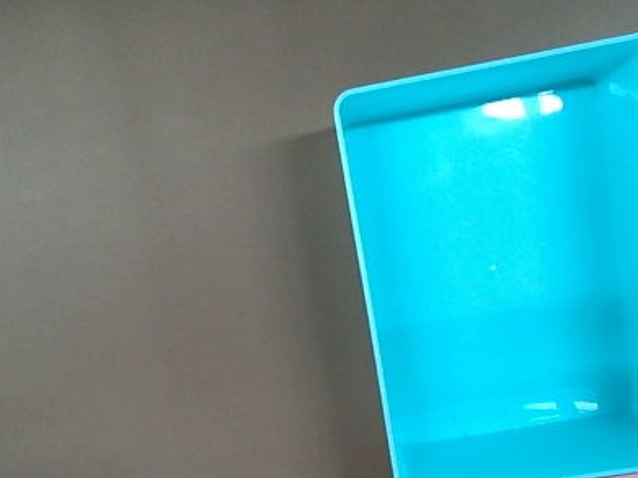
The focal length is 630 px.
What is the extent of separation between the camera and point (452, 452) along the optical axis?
0.55 m

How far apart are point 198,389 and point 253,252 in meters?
0.14

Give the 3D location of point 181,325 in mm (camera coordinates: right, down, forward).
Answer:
(-126, 79, 567)

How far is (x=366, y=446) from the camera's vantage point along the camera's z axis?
0.57m

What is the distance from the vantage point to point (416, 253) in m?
0.57

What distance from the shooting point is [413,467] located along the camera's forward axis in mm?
534

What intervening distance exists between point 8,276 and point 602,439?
54.2cm

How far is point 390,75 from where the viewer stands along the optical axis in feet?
1.84

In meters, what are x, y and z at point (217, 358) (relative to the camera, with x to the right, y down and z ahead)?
(-0.093, 0.110, 0.568)

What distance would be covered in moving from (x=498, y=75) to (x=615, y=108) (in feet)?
0.39

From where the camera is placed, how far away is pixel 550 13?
0.56 metres

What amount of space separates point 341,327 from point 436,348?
88 mm

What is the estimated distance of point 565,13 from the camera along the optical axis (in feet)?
1.84

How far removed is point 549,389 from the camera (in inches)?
22.65

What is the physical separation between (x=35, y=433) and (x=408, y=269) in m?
0.38

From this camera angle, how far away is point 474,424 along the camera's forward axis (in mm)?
577

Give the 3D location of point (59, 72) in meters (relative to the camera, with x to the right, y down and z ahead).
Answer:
(-0.229, -0.146, 0.556)

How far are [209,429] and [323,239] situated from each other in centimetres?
20.7
